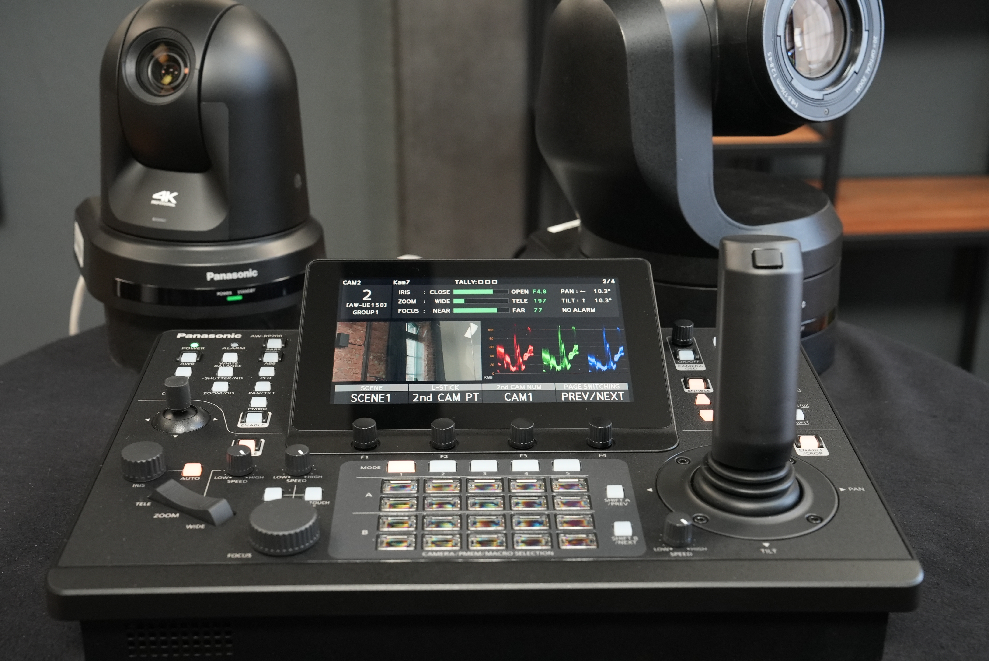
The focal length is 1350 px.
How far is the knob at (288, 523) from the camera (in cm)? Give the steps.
Opposite edges: (249, 527), (319, 527)
True span ≈ 3.0 cm
Span in the image = 319 - 249 = 70 px
Distance from the camera = focal length × true span / span in the image = 1350 × 3.0 / 70 = 57.9 cm
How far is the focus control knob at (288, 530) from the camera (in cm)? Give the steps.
Opposite edges: (248, 526), (319, 526)
True span ≈ 3.1 cm
Span in the image = 319 - 248 = 71 px
Distance from the camera = focal length × true span / span in the image = 1350 × 3.1 / 71 = 58.9 cm
